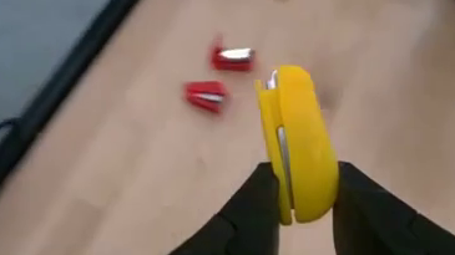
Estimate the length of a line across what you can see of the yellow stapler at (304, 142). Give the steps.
Physical size ~ 1.6 cm
Opposite edges: (267, 150), (329, 137)
Apparent size = sqrt((329 - 267)**2 + (150 - 137)**2) = 63 px
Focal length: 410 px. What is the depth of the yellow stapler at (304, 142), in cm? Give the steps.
Distance = focal length * physical size / apparent size = 410 * 1.6 / 63 = 10.4 cm
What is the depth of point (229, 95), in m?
0.379
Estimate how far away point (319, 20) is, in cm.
41.4
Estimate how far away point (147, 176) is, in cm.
34.7
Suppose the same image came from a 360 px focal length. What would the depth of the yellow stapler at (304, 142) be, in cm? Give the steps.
Distance = focal length * physical size / apparent size = 360 * 1.6 / 63 = 9.1 cm
